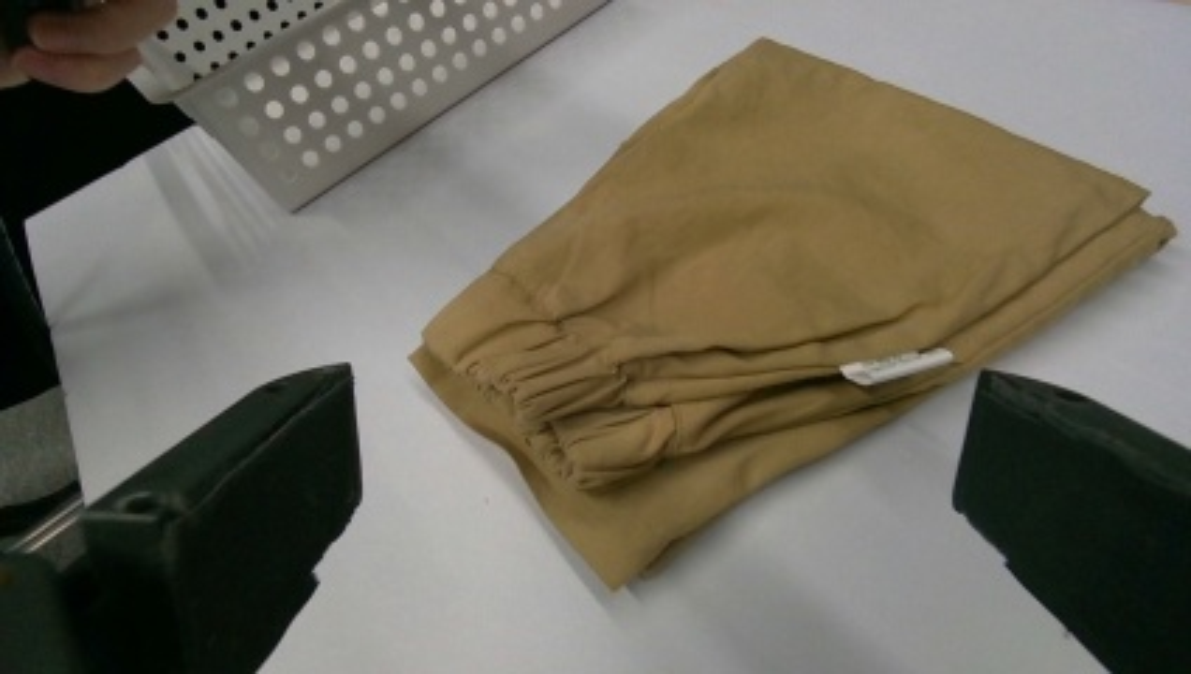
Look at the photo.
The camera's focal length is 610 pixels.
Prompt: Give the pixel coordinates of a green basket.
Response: I can't see the green basket here.

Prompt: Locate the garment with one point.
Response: (x=785, y=282)

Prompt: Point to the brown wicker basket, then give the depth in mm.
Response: The camera can't see the brown wicker basket from here.

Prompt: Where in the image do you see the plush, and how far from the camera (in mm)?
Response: I'd need a view that shows the plush, and this one doesn't.

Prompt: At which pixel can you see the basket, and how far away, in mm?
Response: (x=349, y=85), 327 millimeters

